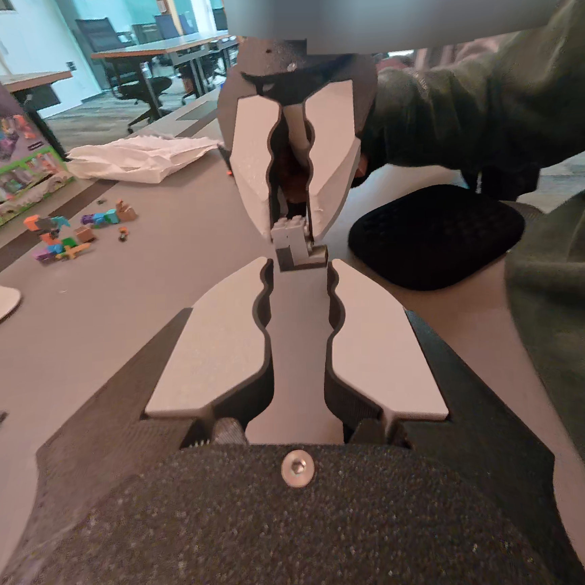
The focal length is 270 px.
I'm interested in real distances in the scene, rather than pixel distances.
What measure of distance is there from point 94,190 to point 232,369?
1.801 feet

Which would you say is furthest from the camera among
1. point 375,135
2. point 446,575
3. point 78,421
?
point 375,135

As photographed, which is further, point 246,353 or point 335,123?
point 335,123

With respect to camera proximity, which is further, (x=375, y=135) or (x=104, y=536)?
(x=375, y=135)

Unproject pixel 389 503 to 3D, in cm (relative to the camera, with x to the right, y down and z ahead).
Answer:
(1.6, 3.5, 4.6)

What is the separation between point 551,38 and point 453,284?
0.214 metres

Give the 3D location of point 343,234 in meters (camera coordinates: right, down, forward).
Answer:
(0.062, -0.069, 0.315)

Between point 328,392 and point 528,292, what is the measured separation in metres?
0.223

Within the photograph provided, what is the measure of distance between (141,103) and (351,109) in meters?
5.406

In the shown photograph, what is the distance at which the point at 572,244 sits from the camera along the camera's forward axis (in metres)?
0.183

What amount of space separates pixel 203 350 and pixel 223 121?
0.139m

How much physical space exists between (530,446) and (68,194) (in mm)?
658

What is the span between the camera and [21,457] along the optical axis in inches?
7.38

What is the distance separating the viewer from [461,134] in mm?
264

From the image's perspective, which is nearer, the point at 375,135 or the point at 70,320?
the point at 375,135

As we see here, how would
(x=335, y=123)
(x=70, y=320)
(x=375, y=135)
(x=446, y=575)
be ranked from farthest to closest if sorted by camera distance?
(x=70, y=320) > (x=375, y=135) > (x=335, y=123) > (x=446, y=575)

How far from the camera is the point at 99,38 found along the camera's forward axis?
2737 mm

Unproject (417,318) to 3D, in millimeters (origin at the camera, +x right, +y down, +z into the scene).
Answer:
(42, 8, 90)

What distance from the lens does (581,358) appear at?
152 mm

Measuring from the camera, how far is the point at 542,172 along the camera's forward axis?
5.751 feet

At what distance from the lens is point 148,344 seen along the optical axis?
81mm

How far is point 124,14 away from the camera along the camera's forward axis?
4.218 metres

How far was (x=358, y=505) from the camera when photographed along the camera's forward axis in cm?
4.6
